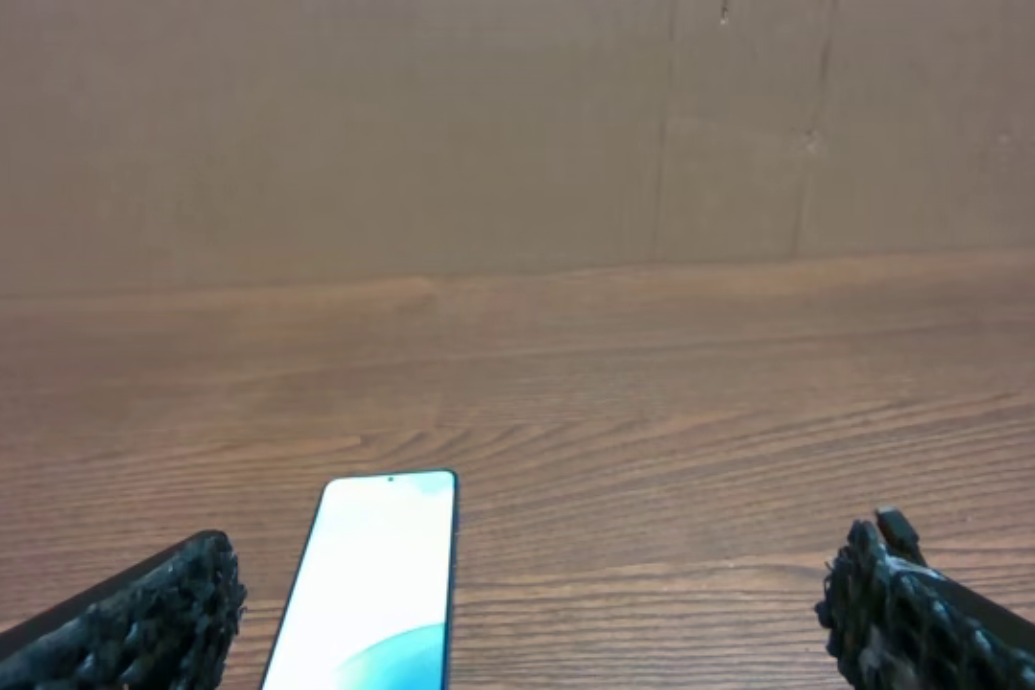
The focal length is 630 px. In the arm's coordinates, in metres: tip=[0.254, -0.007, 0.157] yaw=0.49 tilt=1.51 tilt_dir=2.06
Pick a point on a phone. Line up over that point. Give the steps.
Phone: at (363, 639)
Going straight down, the gripper lands: below the image
Offset right in the image ~ -0.080 m
Offset up in the image ~ 0.106 m
Image right, in the arm's axes = (cos(yaw), sin(yaw)) = (cos(0.49), sin(0.49)) = (0.882, 0.471)
Image up, in the arm's axes = (-sin(yaw), cos(yaw)) = (-0.471, 0.882)
Move = offset right * image right + offset up * image up = -0.080 * (0.882, 0.471) + 0.106 * (-0.471, 0.882) = (-0.120, 0.056) m
Goal = tip + move = (0.254, -0.007) + (-0.120, 0.056) = (0.134, 0.049) m
Distance to move = sqrt((-0.120)**2 + 0.056**2) = 0.132 m
Lined up already (within 0.02 m)? 0.132 >= 0.02, so no
